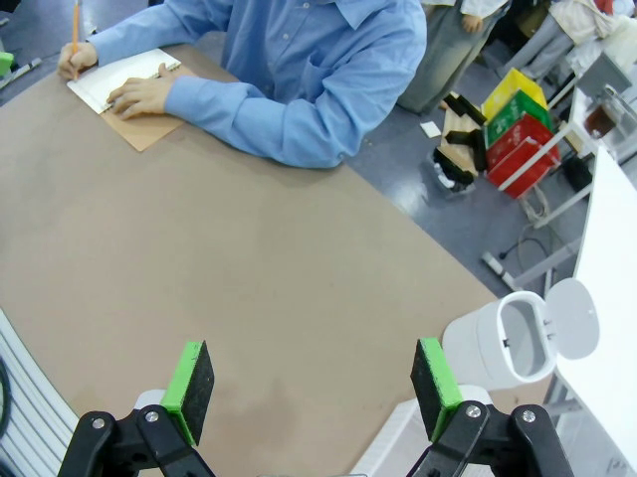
Point to the notebook, then give the depth in cm. [119, 77], 59 centimetres
At which pixel can you see the flip lid, and how far away, in cm? [575, 320], 41 centimetres
Estimate the real-world distance between the surface at [464, 252] and the surface at [101, 105]. I need it in cm. A rough figure will do. 179 centimetres
